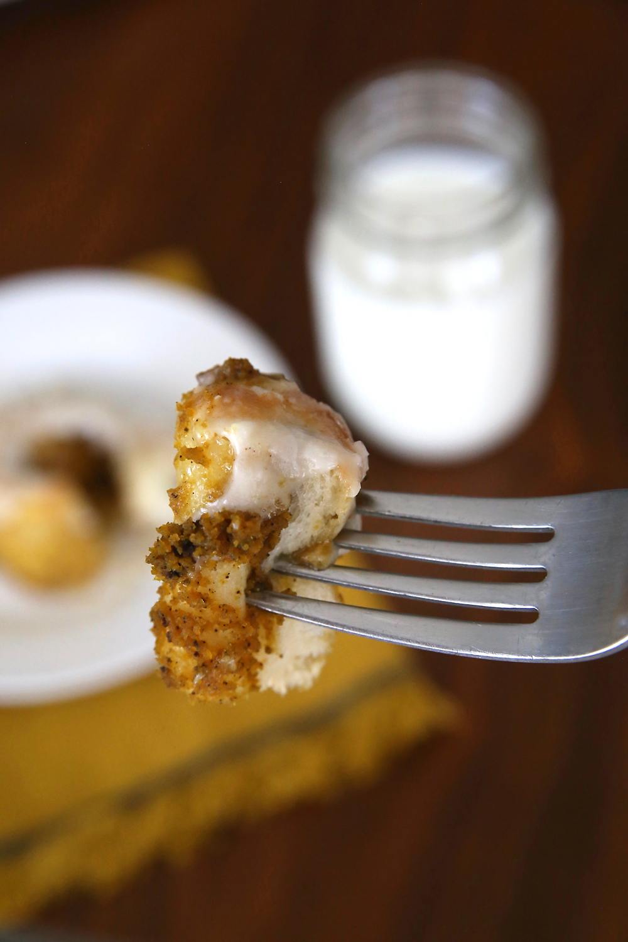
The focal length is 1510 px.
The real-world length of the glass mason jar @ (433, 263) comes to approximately 12.4 centimetres.
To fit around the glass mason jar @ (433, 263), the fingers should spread 7.8 centimetres.
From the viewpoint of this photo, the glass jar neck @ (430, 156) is 49.3 centimetres away.
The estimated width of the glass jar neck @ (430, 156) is 7.2 centimetres.
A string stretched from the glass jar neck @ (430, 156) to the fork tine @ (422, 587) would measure 27.5 centimetres.
